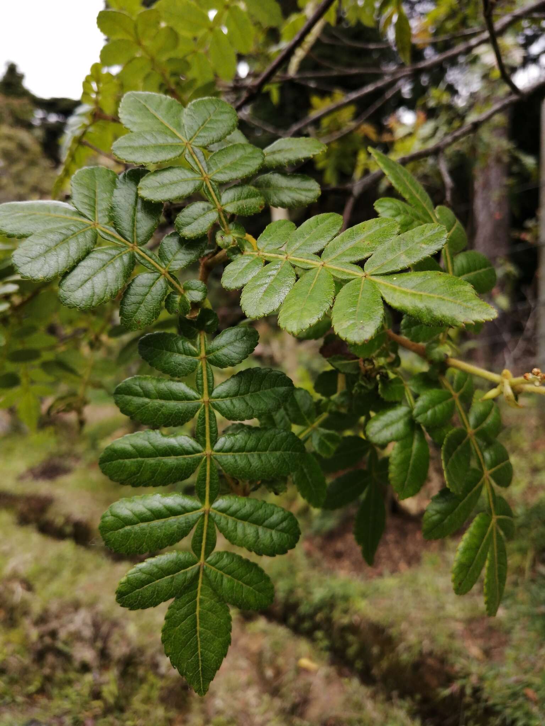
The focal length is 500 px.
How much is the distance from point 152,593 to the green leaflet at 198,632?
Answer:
1.6 cm
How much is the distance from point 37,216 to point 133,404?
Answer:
6.2 cm
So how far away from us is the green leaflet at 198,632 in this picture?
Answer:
13.4 cm
